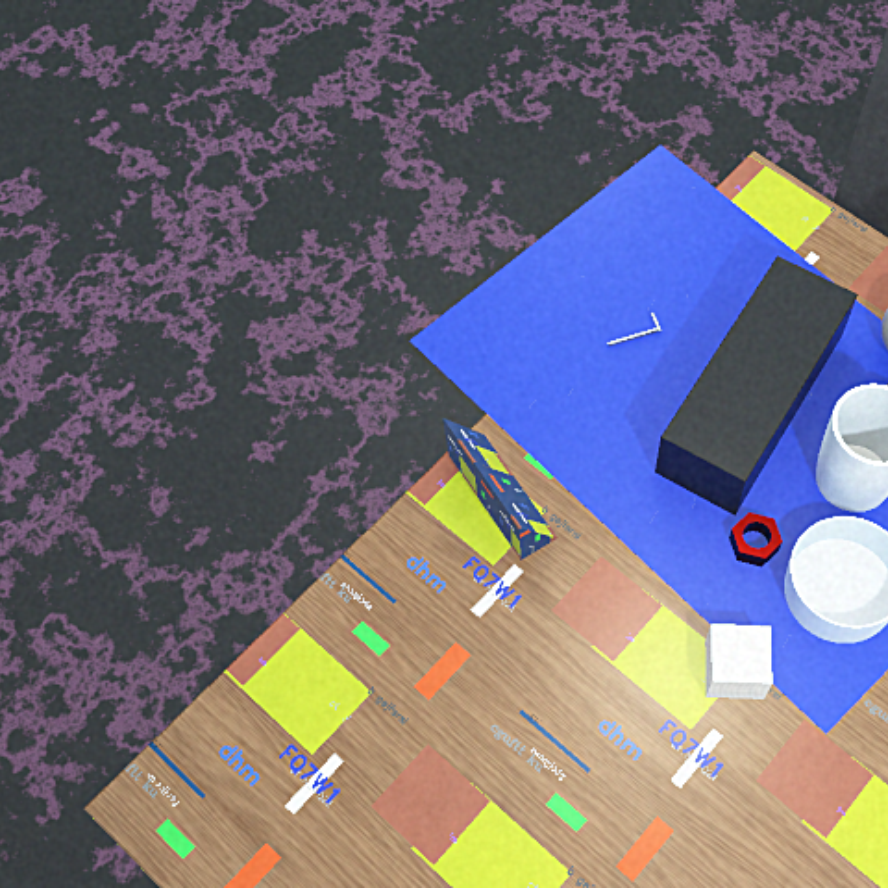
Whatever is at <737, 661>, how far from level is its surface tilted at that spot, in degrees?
0

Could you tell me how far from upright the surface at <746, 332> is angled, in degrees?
90

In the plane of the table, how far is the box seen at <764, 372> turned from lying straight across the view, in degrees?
56

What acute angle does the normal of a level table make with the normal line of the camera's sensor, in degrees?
27

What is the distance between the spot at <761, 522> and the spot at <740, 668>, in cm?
14.4

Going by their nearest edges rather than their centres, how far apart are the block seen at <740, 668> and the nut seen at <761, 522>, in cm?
6.9

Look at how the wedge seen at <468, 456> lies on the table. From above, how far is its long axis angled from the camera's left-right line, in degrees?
59

